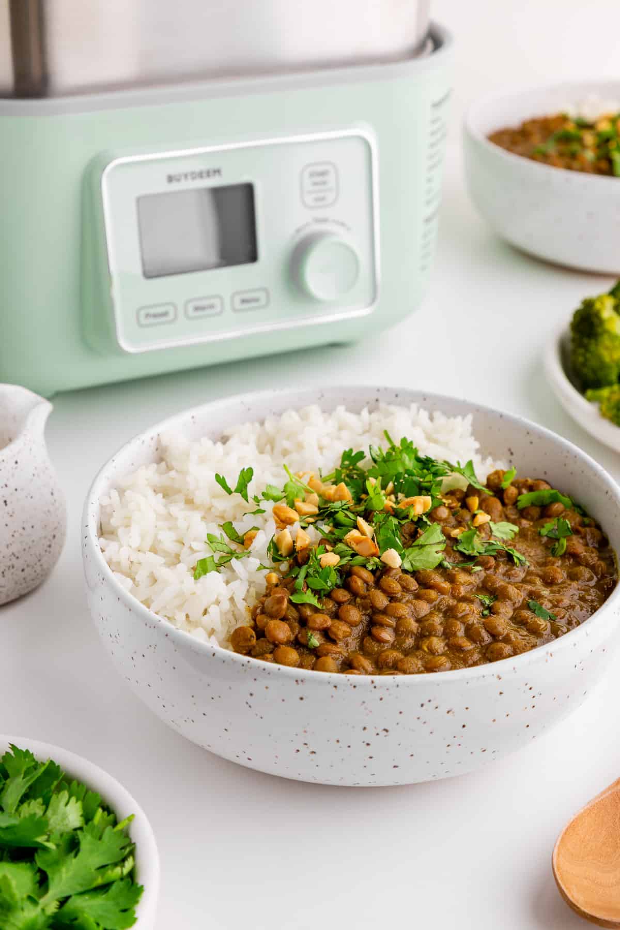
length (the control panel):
11.5cm
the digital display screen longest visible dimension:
4.8cm
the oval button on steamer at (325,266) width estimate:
2.9cm
